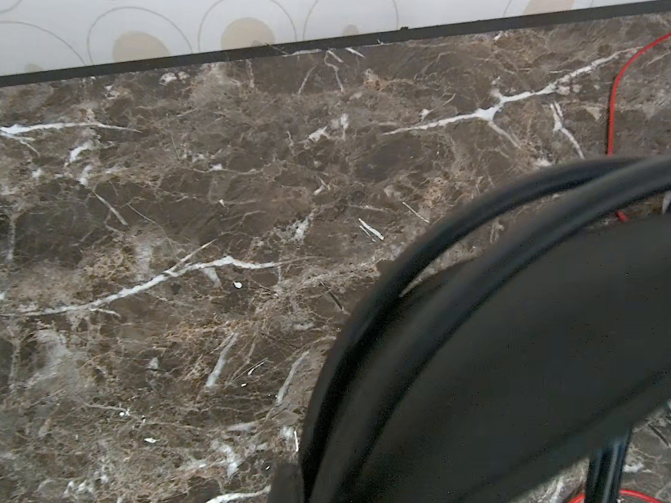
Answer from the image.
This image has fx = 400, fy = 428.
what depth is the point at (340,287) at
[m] Roughly 0.324 meters.
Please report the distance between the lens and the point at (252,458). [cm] Roughly 27.8 centimeters.
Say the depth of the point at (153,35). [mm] Roughly 400 millimeters.
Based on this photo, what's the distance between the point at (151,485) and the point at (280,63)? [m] Roughly 0.357 meters.
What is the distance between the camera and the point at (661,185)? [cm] Roughly 6.9 centimeters.
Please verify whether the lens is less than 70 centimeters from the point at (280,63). Yep.
